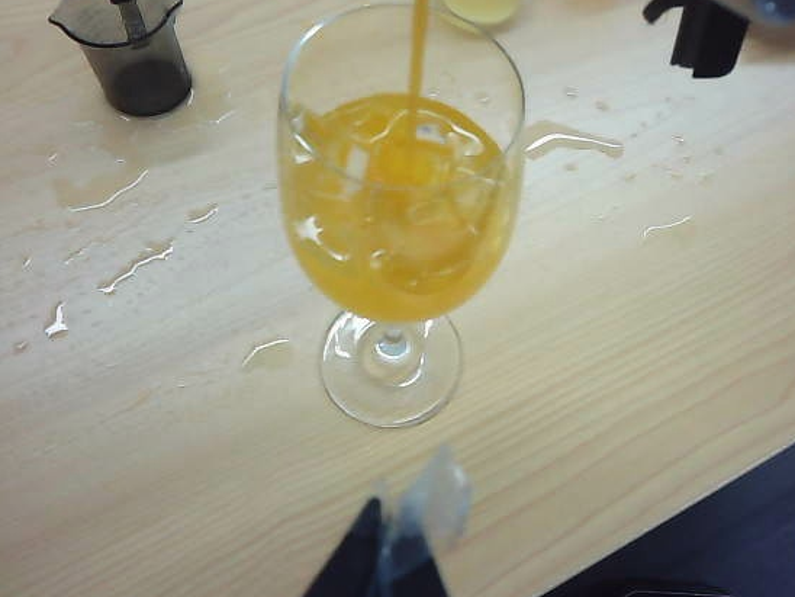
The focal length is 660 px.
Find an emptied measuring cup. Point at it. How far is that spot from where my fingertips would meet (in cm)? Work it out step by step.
Where the fingertips would meet: pixel (387, 526), depth ≈ 9.5 cm
Emptied measuring cup: pixel (118, 13), depth ≈ 38.6 cm
Forward = object depth - fingertip depth = 38.6 - 9.5 = 29.1 cm
Right of the fingertips ≈ -18.5 cm
Down from the fingertips ≈ -18.3 cm
Straight-line distance = √(forward² + right² + down²) = √(29.1² + (-18.5)² + (-18.3)²) = 39.0 cm
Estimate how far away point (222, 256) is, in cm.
36.4
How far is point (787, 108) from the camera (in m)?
0.46
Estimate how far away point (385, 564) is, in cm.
9.0
